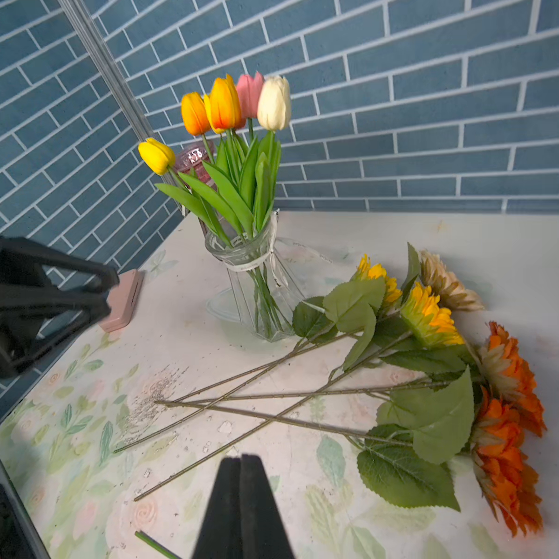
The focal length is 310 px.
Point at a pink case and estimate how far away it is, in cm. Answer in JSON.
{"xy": [131, 278], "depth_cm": 76.0}
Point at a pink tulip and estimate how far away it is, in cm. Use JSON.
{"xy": [248, 86], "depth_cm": 33.2}
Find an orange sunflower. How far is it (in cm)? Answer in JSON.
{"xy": [509, 373], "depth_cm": 28.9}
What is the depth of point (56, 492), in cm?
48.6
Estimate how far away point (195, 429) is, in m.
0.459
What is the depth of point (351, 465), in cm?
35.3
